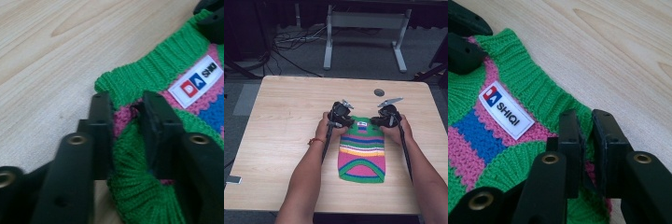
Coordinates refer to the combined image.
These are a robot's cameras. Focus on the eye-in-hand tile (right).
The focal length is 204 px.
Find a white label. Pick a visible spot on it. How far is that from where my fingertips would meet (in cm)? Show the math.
Where the fingertips would meet: at (584, 123), depth: about 11.2 cm
White label: at (506, 110), depth: about 9.9 cm
Forward = object depth - fingertip depth = 9.9 - 11.2 = -1.3 cm
Right of the fingertips: about -3.9 cm
Down from the fingertips: about -0.7 cm
Straight-line distance = sqrt(forward^2 + right^2 + down^2) = sqrt((-1.3)^2 + (-3.9)^2 + (-0.7)^2) = 4.2 cm
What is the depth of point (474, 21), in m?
0.144
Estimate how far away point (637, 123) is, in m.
0.121
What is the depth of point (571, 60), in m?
0.141
